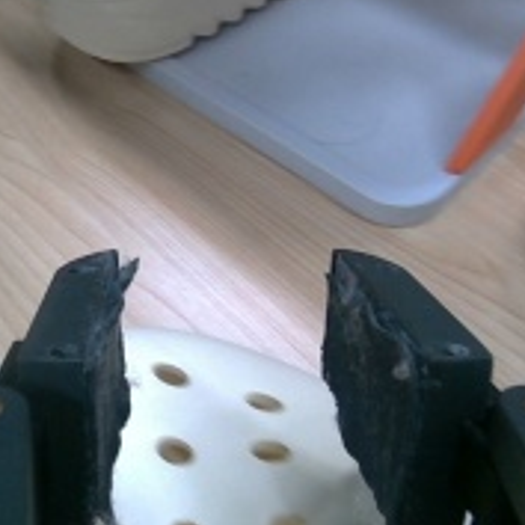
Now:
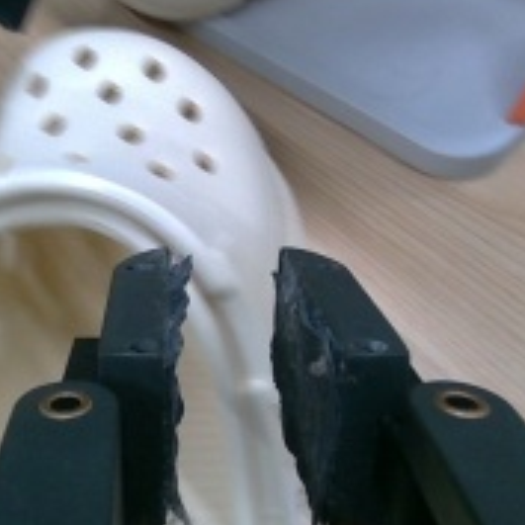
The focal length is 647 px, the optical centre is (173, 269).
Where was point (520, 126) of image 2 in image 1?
[457, 174]
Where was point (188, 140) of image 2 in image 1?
moved
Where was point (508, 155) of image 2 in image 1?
[447, 203]
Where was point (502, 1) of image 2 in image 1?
[443, 47]
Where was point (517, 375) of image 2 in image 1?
hidden
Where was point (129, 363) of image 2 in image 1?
on the gripper
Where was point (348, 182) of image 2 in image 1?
[292, 228]
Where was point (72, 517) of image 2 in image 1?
on the gripper
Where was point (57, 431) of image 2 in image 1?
on the gripper
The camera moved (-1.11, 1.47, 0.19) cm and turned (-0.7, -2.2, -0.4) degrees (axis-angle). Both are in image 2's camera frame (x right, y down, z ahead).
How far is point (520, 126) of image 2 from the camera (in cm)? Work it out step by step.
Match in image 1: (457, 174)
Lens distortion: small
With the camera's turn undone = (457, 174) rotated by (0.7, 2.2, 0.4) degrees = (488, 166)
Shift in y = 166 - 126 = 40 px
Pixels from centre = 166 - 269 = -103 px
Depth = (focal length * move down - pixels from centre * move ahead) / shift = (647 * 1.47 - (-103) * 0.19) / 40 = (951.09 - (-19.57)) / 40 = 970.66 / 40 = 24.3 cm
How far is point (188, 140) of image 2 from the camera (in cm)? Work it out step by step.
Match in image 1: it moved, so can't triangulate
Depth by eye: about 19.1 cm
